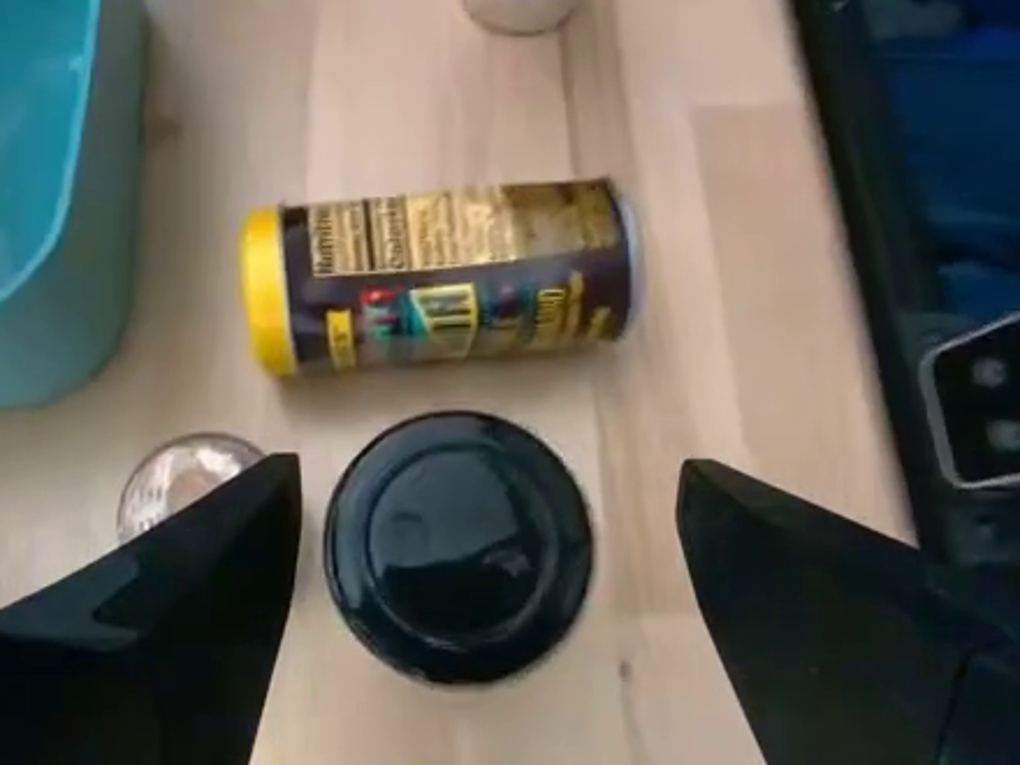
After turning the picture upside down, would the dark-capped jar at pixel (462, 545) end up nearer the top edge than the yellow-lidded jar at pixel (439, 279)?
yes
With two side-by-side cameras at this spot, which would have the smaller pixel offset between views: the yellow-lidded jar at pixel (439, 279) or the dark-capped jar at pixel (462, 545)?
the yellow-lidded jar
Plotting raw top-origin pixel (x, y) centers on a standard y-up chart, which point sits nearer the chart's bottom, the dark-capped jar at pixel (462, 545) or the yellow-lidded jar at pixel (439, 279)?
the yellow-lidded jar
